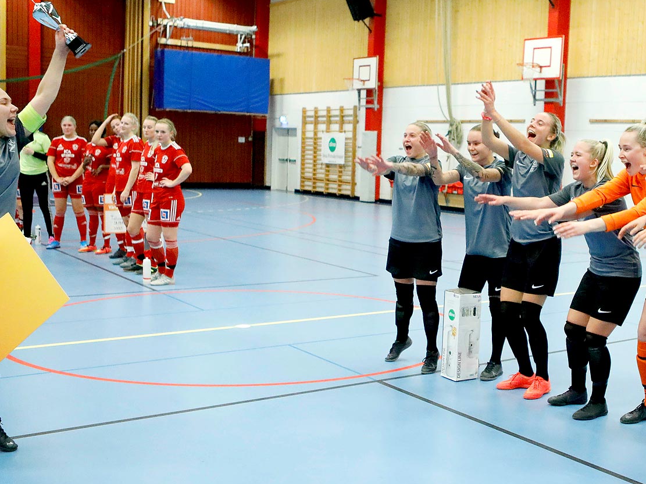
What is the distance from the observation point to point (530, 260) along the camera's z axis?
16.6 feet

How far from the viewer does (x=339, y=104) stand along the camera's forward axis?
24651mm

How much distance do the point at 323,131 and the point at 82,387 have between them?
68.5 feet

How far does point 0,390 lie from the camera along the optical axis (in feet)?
16.3

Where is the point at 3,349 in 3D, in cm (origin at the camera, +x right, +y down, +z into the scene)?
(-146, 49, 379)

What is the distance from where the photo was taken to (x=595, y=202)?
4.38 meters

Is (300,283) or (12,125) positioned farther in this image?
(300,283)

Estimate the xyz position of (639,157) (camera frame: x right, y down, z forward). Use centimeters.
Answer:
(170, -45, 425)

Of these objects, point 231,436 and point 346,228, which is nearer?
point 231,436

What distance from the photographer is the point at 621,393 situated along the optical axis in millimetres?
5242

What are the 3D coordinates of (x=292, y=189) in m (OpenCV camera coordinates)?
(-1.01, -1.76, 27.39)

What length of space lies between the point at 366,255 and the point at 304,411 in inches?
282

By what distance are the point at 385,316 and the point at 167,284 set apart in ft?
8.87

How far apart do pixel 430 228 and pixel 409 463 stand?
2.23 meters

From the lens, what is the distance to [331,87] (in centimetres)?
2486

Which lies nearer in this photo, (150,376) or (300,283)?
(150,376)

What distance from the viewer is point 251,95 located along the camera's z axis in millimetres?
26480

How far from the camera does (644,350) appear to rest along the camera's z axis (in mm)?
4511

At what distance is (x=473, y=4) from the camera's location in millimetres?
19902

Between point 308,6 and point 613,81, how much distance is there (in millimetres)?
11881

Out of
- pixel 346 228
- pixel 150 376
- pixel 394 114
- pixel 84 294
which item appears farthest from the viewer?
pixel 394 114

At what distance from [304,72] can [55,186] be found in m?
15.6

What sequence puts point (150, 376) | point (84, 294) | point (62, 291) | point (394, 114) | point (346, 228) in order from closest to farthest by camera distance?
1. point (62, 291)
2. point (150, 376)
3. point (84, 294)
4. point (346, 228)
5. point (394, 114)
